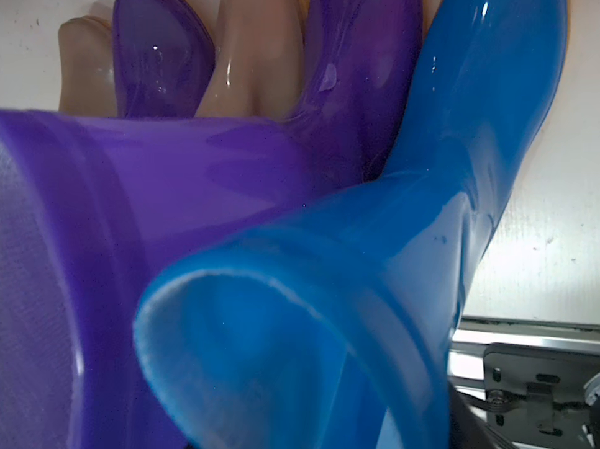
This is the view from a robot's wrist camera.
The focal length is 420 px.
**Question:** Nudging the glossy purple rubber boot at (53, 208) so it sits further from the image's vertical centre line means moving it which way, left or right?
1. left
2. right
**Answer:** 1

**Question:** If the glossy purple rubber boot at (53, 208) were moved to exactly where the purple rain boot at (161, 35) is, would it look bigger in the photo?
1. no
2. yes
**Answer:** 1

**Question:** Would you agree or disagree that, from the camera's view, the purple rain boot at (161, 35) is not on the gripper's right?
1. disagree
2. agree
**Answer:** 2

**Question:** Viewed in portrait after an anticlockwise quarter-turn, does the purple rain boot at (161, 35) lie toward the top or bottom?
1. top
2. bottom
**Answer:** 2

